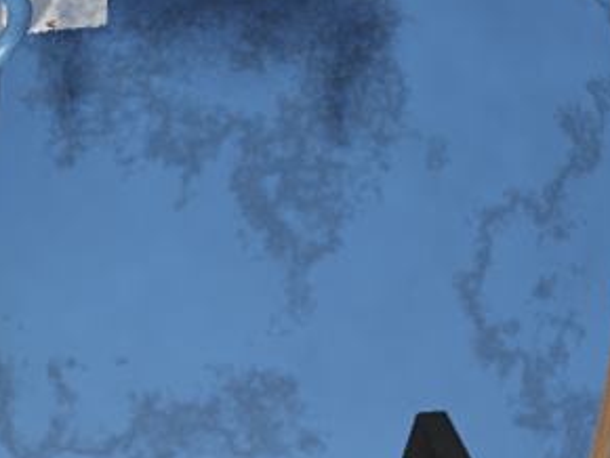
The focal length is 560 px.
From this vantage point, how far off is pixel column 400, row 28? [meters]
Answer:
Around 0.251 meters.
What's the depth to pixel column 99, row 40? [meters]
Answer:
Around 0.227 meters.
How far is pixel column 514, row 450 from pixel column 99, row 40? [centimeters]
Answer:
Around 25.2 centimeters.
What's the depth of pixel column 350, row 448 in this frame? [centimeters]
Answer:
Around 20.8 centimeters.
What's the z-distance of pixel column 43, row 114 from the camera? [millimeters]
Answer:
Around 216 millimeters.
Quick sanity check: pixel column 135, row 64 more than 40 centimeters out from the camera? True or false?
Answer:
False.
